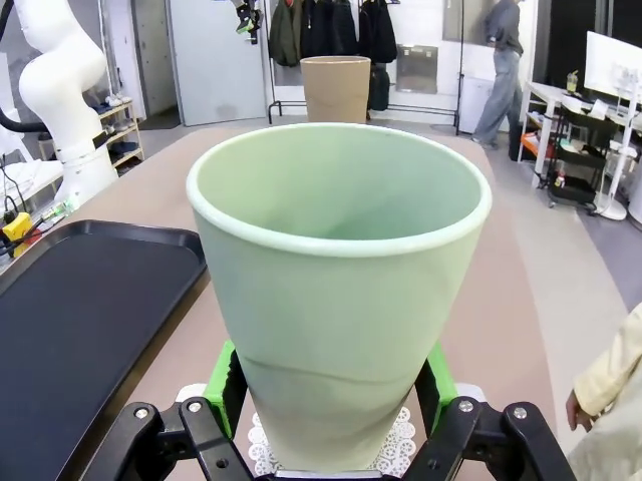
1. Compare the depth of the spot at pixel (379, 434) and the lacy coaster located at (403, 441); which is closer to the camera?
the spot at pixel (379, 434)
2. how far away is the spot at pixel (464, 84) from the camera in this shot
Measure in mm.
3194 mm
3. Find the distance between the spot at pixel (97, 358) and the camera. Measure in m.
0.238 m
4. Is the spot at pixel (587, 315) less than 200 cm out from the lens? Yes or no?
yes
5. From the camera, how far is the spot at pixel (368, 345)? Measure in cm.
8.4 cm
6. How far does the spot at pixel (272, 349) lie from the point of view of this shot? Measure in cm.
9.0 cm
